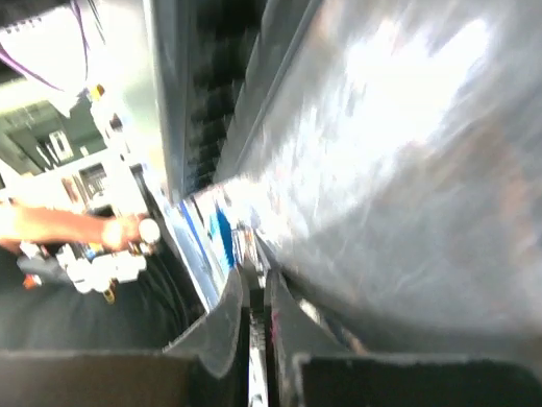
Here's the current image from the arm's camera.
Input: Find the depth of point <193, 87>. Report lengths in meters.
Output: 0.082 m.
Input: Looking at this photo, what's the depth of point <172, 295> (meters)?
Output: 0.943 m.
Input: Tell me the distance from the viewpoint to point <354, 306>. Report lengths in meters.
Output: 0.092 m.
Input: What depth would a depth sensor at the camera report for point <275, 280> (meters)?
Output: 0.123 m.
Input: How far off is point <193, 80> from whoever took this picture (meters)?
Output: 0.079 m.
